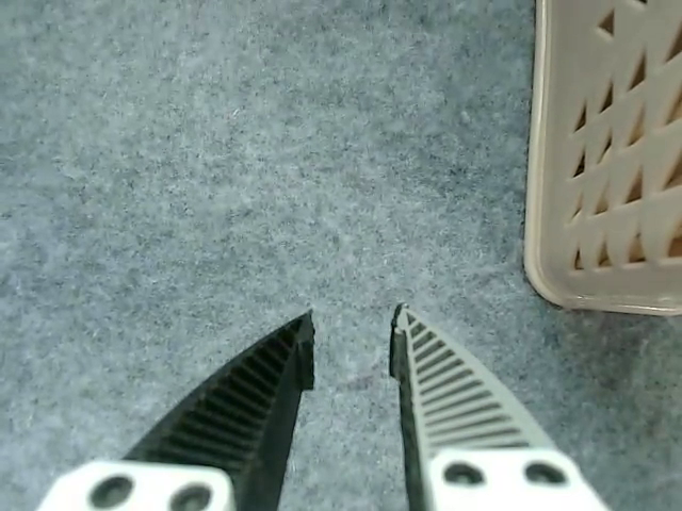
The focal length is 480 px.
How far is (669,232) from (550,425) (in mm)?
98

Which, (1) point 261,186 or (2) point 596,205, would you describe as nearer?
(2) point 596,205

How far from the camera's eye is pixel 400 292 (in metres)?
0.185

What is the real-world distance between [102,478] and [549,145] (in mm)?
176

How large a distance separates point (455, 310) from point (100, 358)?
135mm

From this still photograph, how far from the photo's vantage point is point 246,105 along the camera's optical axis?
19.3cm

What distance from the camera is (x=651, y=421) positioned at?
7.09 inches

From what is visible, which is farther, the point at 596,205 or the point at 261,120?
the point at 261,120

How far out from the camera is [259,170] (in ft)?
0.622

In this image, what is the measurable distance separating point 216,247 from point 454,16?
134mm

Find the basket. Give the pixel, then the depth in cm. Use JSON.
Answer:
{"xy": [602, 160], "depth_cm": 14.1}

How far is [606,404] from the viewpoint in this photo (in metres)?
0.181

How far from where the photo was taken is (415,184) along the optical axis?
0.190 metres

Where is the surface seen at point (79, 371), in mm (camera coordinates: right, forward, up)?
(-98, 181, -43)

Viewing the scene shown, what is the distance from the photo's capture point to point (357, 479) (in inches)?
6.97

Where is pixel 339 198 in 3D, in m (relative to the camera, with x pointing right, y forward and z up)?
(0.000, 0.189, 0.022)

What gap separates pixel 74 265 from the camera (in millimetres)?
185
